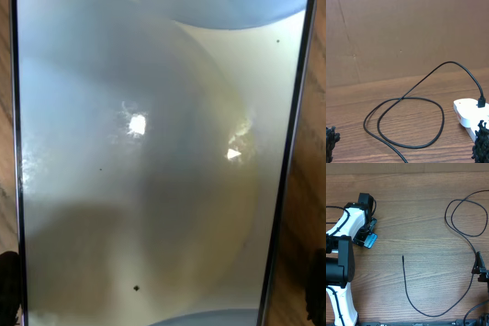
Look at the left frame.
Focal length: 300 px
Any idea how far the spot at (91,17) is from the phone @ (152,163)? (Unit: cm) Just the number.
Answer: 4.3
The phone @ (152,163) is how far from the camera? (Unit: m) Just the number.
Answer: 0.087
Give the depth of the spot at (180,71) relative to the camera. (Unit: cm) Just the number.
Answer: 8.1
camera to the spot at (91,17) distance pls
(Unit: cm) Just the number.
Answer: 8.0
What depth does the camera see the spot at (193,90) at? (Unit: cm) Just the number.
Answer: 8.2
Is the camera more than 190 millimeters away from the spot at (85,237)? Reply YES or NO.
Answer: NO
